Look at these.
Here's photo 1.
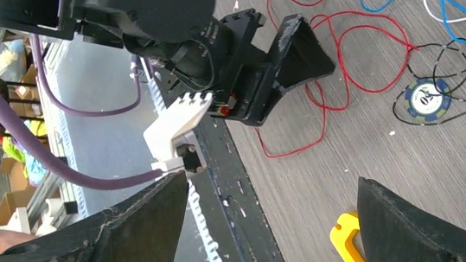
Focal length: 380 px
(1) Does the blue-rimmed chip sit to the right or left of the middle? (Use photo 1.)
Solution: right
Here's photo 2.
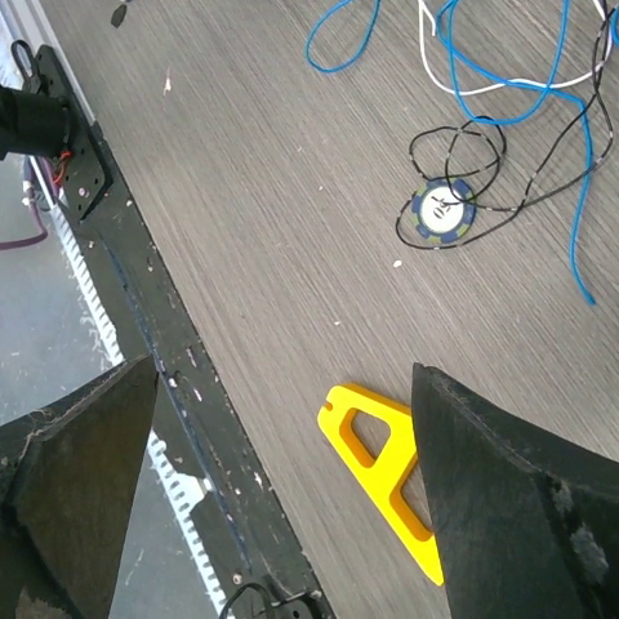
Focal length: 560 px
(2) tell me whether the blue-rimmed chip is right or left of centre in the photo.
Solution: right
